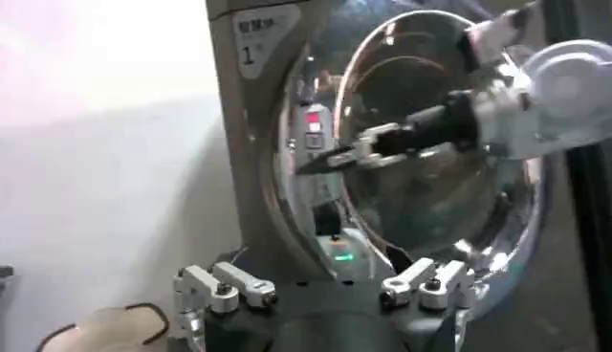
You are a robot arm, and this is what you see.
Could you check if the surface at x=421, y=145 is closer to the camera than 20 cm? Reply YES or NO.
NO
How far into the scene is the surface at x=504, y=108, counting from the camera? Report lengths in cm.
30.8 cm
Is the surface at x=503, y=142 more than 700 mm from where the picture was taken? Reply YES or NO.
NO
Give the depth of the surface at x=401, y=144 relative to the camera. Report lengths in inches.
12.8 in
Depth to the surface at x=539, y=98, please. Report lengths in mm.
302 mm
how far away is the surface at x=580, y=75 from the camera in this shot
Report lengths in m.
0.295 m
